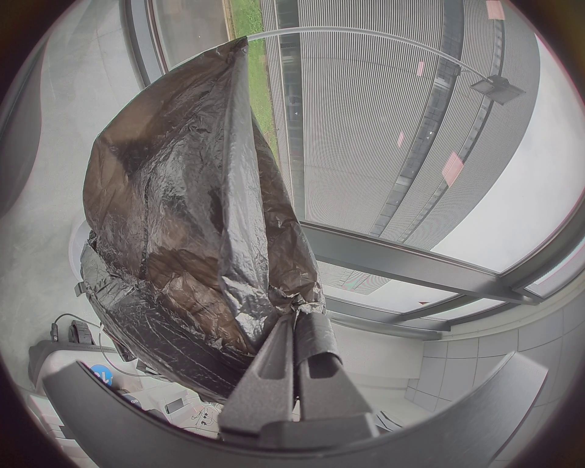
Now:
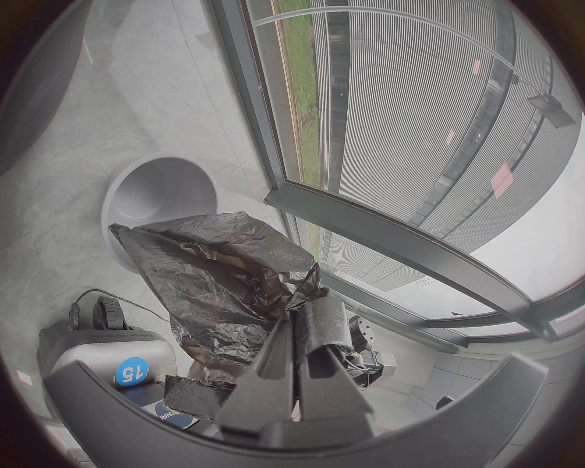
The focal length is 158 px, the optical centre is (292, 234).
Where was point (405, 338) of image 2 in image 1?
[386, 336]
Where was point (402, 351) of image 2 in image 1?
[386, 349]
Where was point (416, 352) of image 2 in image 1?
[401, 346]
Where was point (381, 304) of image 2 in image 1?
[352, 308]
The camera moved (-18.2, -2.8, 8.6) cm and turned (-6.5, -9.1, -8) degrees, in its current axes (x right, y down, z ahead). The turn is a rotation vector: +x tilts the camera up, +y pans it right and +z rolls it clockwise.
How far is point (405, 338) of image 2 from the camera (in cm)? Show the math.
In image 1: (386, 336)
Lens distortion: too large to triangulate
Depth by eye ≈ 185.5 cm
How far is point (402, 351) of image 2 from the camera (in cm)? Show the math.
In image 1: (386, 349)
Lens distortion: too large to triangulate
Depth by eye ≈ 178.2 cm
